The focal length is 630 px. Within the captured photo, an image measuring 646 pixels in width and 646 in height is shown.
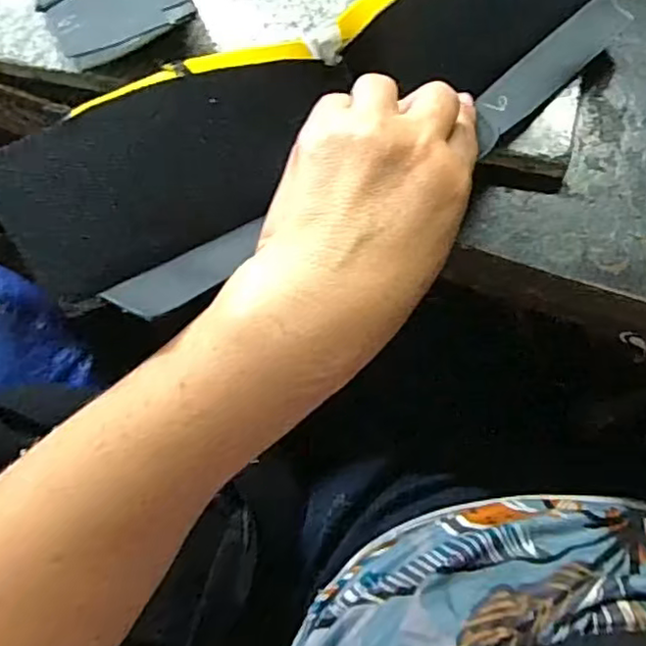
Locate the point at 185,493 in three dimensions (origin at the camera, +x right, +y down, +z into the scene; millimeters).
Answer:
(-48, 58, 259)

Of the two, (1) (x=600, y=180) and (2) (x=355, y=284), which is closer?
(2) (x=355, y=284)

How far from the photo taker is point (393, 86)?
0.26 meters

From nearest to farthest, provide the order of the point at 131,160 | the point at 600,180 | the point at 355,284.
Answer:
the point at 355,284
the point at 131,160
the point at 600,180

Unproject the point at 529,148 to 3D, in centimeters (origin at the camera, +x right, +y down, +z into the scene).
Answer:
(10.8, -9.1, 30.4)

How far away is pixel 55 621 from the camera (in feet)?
0.88

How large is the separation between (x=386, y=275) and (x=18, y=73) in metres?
0.28

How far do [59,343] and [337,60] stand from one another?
0.34 meters

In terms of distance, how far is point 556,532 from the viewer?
1.190 ft

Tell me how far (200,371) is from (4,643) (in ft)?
0.38

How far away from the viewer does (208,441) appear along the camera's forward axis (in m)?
0.24

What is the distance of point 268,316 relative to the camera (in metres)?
0.22

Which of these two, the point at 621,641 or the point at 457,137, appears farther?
the point at 621,641

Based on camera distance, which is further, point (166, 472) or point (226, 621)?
point (226, 621)

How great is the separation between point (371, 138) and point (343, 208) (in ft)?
0.10

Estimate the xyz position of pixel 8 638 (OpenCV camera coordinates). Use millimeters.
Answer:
(-104, 102, 258)

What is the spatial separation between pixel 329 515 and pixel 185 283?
28.3 centimetres

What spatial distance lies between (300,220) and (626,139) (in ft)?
0.66

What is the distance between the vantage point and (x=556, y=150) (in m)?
0.30

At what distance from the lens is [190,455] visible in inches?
9.37

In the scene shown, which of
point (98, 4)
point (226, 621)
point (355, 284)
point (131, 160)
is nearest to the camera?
point (355, 284)

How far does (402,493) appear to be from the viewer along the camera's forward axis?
46.8cm

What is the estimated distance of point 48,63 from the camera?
0.36 meters
